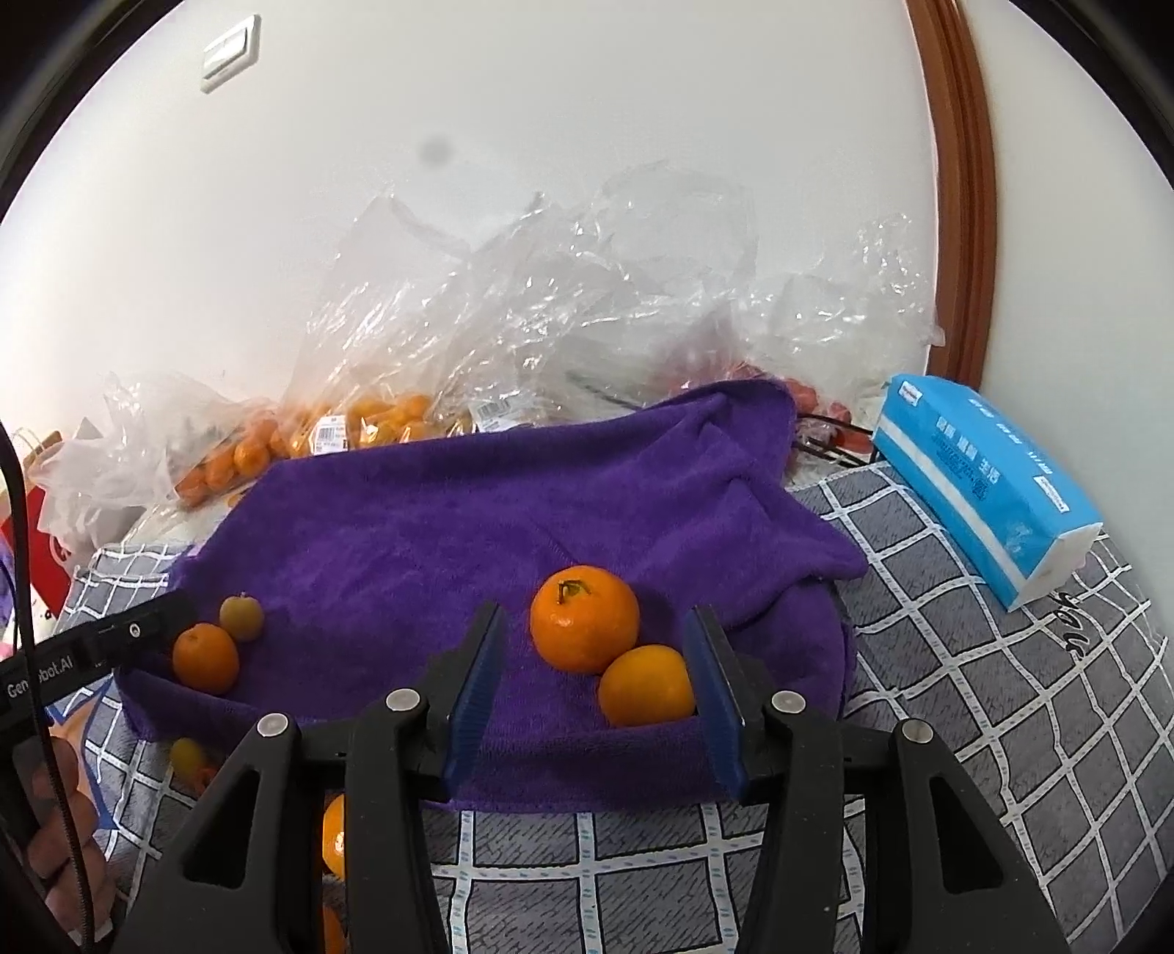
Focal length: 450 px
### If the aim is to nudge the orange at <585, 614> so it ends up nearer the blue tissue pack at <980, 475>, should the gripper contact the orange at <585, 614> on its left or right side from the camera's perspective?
left

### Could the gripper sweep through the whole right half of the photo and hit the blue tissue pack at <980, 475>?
yes

